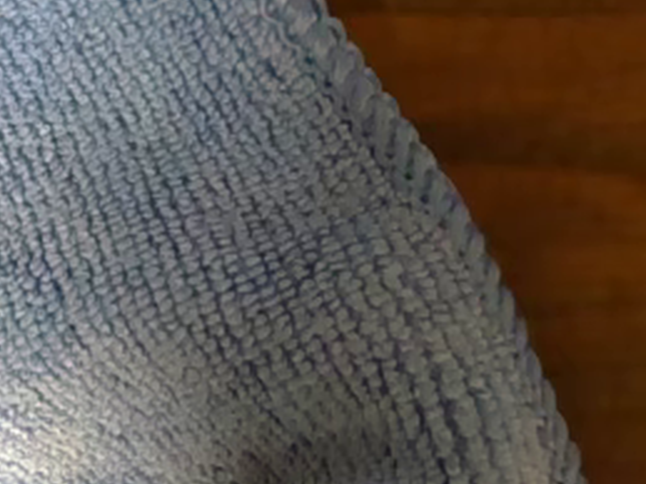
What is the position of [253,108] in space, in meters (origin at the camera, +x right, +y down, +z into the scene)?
(-0.008, -0.015, 0.091)

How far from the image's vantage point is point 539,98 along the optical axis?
0.284 ft

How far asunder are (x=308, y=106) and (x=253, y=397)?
1.31 inches

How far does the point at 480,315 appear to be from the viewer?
87 millimetres

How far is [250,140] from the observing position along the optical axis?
0.298 feet

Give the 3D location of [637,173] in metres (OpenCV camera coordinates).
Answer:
(0.031, -0.007, 0.086)

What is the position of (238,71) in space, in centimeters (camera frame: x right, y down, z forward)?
(-1.0, -1.9, 9.1)

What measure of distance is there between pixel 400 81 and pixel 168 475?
5.2cm

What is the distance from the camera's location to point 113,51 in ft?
0.303

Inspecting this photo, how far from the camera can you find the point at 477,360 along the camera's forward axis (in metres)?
0.088

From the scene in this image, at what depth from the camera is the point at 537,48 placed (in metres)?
0.086

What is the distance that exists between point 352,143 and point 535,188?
0.019 m

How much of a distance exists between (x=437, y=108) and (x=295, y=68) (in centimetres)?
1.6

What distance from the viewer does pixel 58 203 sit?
94 millimetres

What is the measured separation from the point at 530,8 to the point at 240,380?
0.050m

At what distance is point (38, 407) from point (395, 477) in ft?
0.144

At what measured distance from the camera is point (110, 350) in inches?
3.70

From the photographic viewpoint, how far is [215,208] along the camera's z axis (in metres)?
0.092
